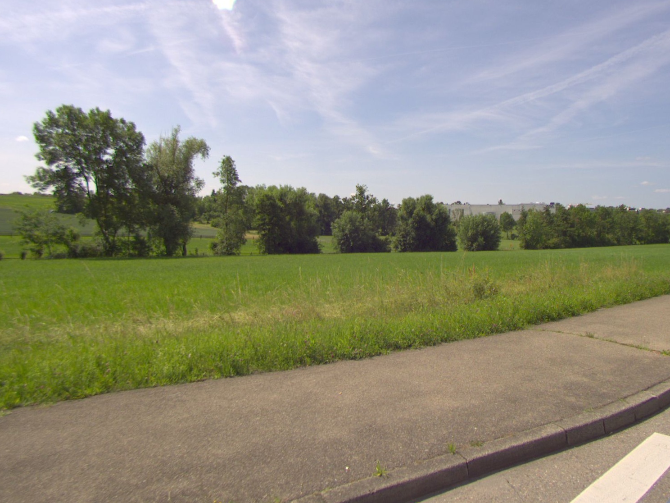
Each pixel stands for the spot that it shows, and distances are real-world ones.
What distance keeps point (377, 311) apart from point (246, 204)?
67067mm

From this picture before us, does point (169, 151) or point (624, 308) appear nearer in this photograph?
point (624, 308)

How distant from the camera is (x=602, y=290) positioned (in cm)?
1001

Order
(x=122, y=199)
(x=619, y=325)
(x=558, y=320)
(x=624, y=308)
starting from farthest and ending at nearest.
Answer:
(x=122, y=199), (x=624, y=308), (x=558, y=320), (x=619, y=325)

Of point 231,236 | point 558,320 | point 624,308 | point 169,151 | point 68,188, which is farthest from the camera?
point 231,236

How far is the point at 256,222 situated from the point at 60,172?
30.1 m

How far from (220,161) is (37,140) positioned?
2453 centimetres

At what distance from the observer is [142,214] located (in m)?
62.0

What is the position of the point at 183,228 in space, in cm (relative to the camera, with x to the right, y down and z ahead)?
(-2240, -334, 6719)

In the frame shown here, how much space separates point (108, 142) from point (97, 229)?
12.7m

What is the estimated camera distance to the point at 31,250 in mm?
56810

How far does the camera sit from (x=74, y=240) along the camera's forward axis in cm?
6212

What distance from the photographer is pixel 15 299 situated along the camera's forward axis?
14.5 metres

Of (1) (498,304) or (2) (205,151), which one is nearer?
(1) (498,304)

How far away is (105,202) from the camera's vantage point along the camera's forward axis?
61546 millimetres

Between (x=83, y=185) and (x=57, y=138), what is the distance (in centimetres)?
614

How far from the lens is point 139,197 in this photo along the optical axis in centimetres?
6142

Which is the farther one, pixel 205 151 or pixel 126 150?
pixel 205 151

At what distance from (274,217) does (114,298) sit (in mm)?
60146

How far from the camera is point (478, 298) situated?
9514 mm

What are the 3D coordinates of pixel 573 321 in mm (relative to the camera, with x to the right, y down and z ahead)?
(4048, 1135, 7455)

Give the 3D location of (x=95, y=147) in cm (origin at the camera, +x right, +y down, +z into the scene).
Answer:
(-3092, -1293, 5862)

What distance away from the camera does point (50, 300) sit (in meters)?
14.5
